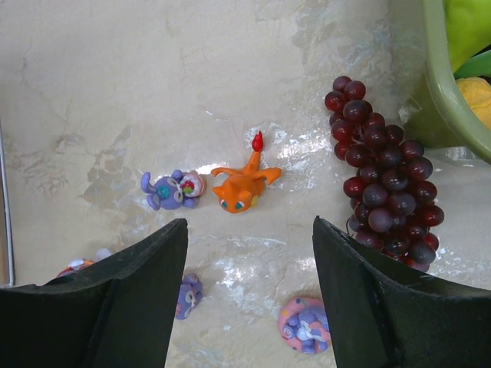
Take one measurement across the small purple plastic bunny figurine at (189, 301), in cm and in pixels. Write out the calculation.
True size ≈ 5.2 cm
Endpoints: (186, 318), (195, 274)
Apparent size = √((195 - 186)² + (318 - 274)²) = 45 px
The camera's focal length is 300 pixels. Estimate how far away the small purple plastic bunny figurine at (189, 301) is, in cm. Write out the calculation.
Distance = focal length · true size / apparent size = 300 · 5.2 / 45 = 34.7 cm
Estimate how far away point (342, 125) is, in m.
0.28
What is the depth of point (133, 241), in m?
0.38
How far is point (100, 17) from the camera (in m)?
0.38
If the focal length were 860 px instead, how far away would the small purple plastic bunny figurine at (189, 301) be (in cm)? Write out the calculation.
Distance = focal length · true size / apparent size = 860 · 5.2 / 45 = 99.4 cm
